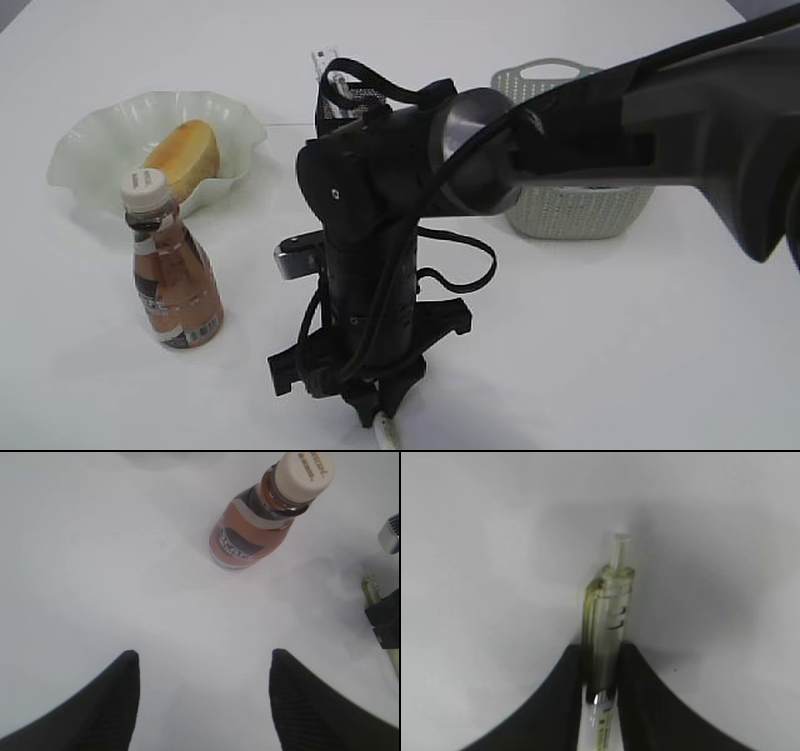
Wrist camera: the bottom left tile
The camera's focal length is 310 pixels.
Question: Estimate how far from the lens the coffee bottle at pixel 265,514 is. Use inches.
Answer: 8.4

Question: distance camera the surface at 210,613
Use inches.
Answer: 12.4

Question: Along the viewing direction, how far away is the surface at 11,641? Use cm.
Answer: 27.9

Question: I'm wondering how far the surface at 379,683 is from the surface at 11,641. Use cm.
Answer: 37.6

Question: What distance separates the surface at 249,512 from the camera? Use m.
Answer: 0.224

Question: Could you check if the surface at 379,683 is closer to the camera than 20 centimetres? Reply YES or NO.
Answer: NO

